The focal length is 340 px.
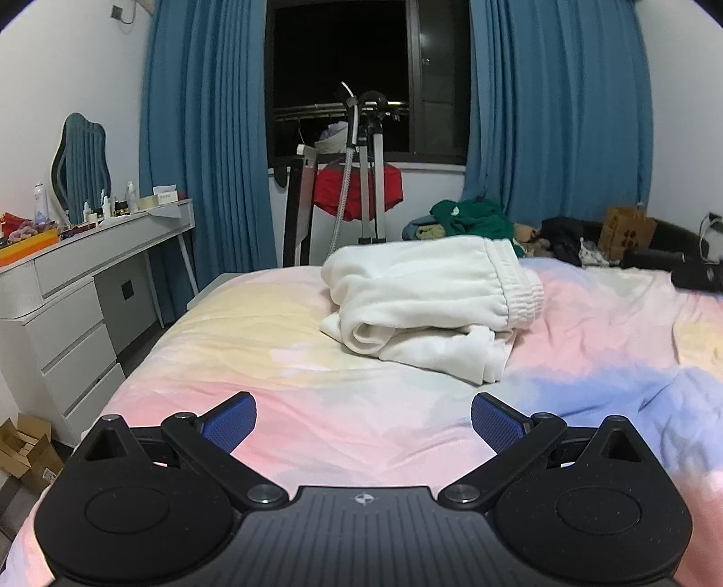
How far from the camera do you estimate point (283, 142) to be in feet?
6.87

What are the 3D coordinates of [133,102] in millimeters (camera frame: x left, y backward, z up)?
(1528, -1449, 1376)

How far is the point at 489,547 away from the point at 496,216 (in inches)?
62.44

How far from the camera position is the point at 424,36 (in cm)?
152.4

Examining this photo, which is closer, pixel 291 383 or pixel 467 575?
pixel 467 575

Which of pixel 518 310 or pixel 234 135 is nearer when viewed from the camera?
pixel 518 310

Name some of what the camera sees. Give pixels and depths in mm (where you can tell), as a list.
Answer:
- white dresser (68, 298)
- white fleece garment (429, 302): 403 mm
- garment steamer stand (379, 181): 1235 mm
- brown paper bag (626, 230): 1387 mm
- pastel bed sheet (271, 343): 450 mm

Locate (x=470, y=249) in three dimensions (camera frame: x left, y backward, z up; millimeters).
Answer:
(-147, -454, 90)

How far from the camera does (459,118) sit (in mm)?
1747

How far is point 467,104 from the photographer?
1701 millimetres

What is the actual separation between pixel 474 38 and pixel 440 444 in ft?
6.45

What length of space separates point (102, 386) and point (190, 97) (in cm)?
174.5

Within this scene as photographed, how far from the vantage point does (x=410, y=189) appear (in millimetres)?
1799

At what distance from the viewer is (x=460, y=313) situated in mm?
399

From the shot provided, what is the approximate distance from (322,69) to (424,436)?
231.1cm

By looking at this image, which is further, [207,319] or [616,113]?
[616,113]

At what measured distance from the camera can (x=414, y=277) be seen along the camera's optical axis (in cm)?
43.0

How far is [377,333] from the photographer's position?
0.42 m
